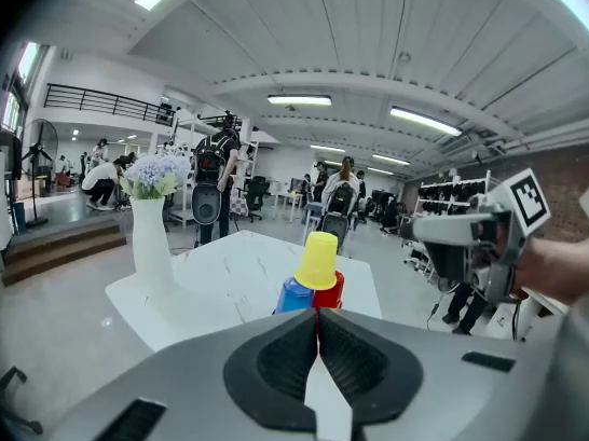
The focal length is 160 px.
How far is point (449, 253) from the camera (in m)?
0.184
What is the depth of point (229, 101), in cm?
287.8
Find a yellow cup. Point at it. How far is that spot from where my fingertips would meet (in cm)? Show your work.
Where the fingertips would meet: at (328, 307), depth ~ 11.0 cm
Yellow cup: at (315, 274), depth ~ 24.8 cm
Forward = object depth - fingertip depth = 24.8 - 11.0 = 13.8 cm
Right of the fingertips ~ -1.1 cm
Down from the fingertips ~ 1.1 cm
Straight-line distance = sqrt(forward**2 + right**2 + down**2) = sqrt(13.8**2 + (-1.1)**2 + 1.1**2) = 13.9 cm
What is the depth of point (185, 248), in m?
1.801
